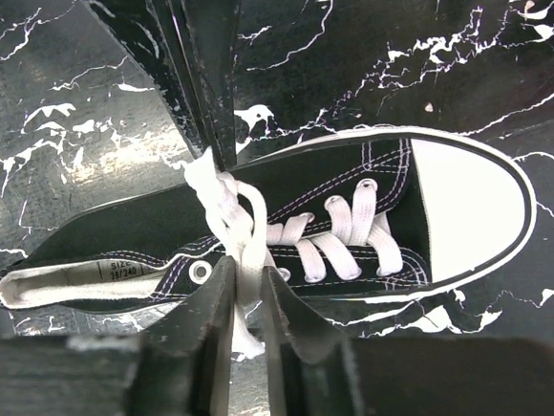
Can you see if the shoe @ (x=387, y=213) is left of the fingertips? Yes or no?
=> no
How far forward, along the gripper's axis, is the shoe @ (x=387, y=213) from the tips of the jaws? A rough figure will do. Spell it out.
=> thirty-three millimetres
